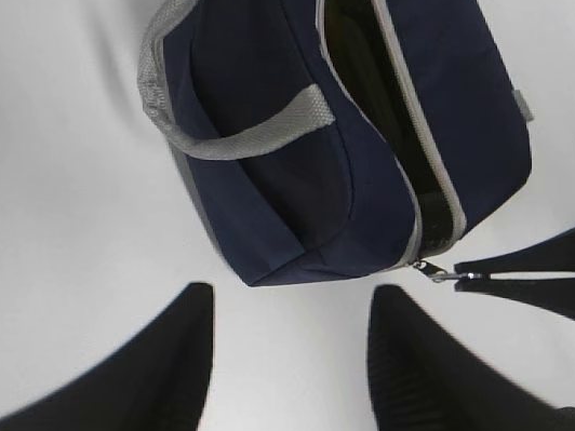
(1) i need the depth for the spot at pixel [82, 42]
Give it in cm.
Solution: 43.1
(2) Depth reading at the spot at pixel [31, 82], in cm?
Solution: 41.7
(3) Give me the depth of the spot at pixel [278, 302]. Give it in cm.
Solution: 45.4
(4) Answer this for the image: the spot at pixel [469, 416] closer to the camera than the spot at pixel [374, 145]? Yes or no?
Solution: yes
(5) Checking: how far is the spot at pixel [187, 409] from my camera right now, in cm?
Solution: 9.5
(6) What is the direct line distance between the spot at pixel [278, 302] and the spot at pixel [31, 82], in cm?
Solution: 26.6
(7) Estimate the camera's range to the spot at pixel [572, 334]. Give it in cm.
Solution: 53.3
(8) Estimate, in the real 3D scene, the distance from the spot at pixel [82, 42] to the spot at pixel [469, 416]. Give it in cm.
Solution: 44.1
